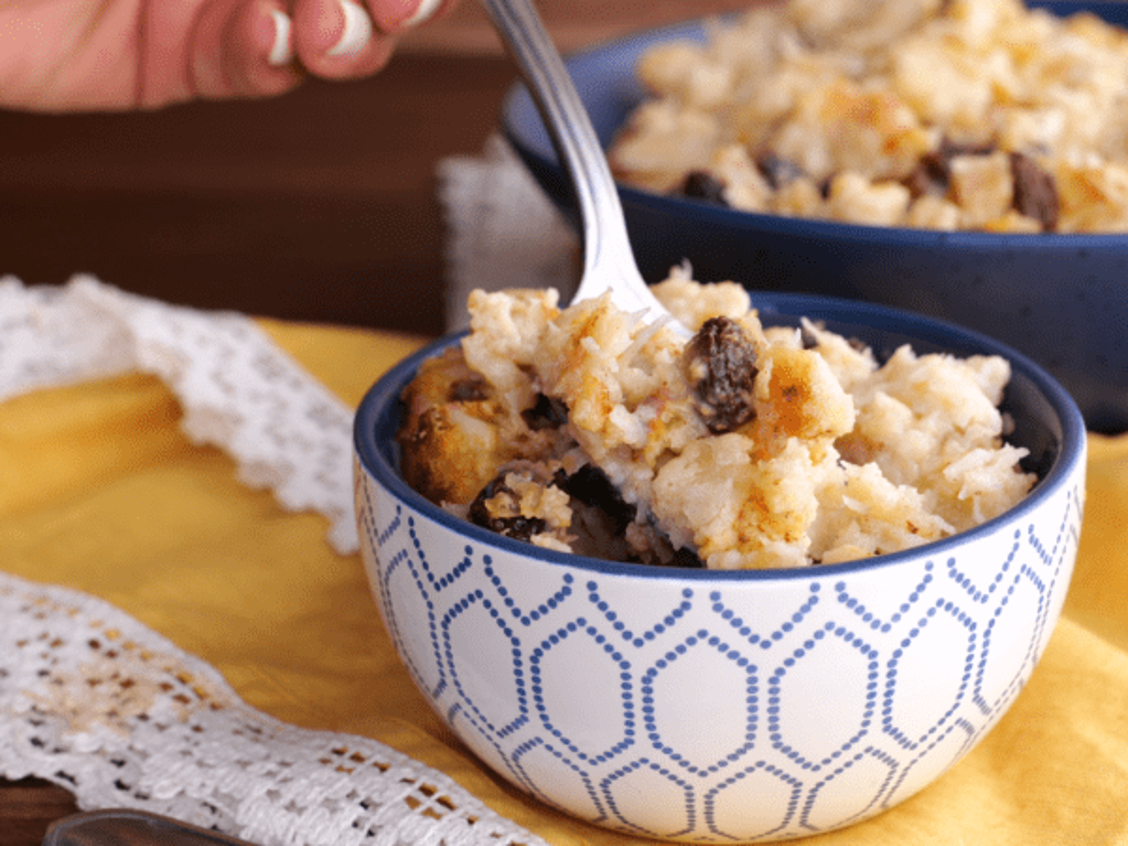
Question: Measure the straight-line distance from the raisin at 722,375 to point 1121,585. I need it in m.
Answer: Approx. 0.121 m

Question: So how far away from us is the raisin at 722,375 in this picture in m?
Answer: Approx. 0.297 m

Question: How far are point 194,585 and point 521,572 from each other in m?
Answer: Approx. 0.123 m

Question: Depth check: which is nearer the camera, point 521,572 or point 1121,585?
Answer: Point 521,572

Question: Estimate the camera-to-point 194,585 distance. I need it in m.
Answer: Approx. 0.383 m

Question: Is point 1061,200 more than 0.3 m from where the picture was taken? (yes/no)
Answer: Yes

